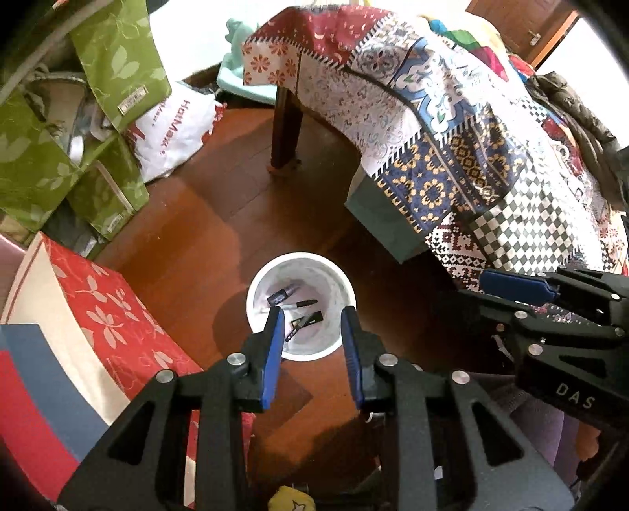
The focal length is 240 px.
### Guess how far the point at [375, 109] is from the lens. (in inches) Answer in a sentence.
Along the camera's viewing axis, the point at [375, 109] is 11.5 inches out.

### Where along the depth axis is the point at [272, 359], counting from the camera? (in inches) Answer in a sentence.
The camera is separated from the point at [272, 359] by 3.5 inches.

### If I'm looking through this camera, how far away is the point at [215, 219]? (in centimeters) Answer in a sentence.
The estimated depth of the point at [215, 219] from the camera is 60.7 centimeters.

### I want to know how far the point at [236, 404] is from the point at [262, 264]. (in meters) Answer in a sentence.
The actual distance between the point at [236, 404] and the point at [262, 264] is close to 0.546 meters.

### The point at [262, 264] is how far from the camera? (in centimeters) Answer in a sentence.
Measured from the camera, the point at [262, 264] is 59.8 centimeters away.

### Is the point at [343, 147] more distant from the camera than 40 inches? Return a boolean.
False

